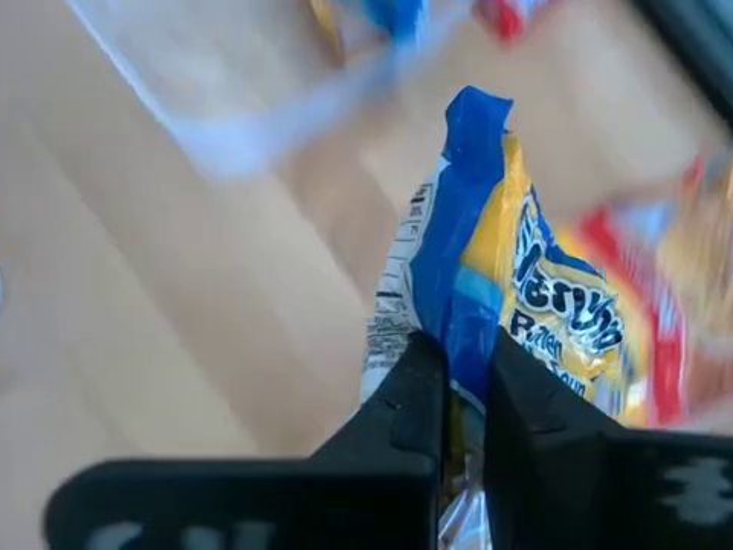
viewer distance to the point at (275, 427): 0.255 m.
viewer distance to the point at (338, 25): 0.276 m.
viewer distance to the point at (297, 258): 0.276 m.
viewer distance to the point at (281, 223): 0.280 m.
